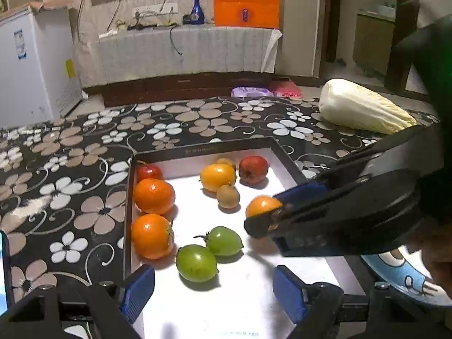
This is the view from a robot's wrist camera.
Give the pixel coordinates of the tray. (291,167)
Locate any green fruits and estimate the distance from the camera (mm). (196,262), 211 mm
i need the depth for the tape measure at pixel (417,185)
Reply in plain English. This photo doesn't show any tape measure.
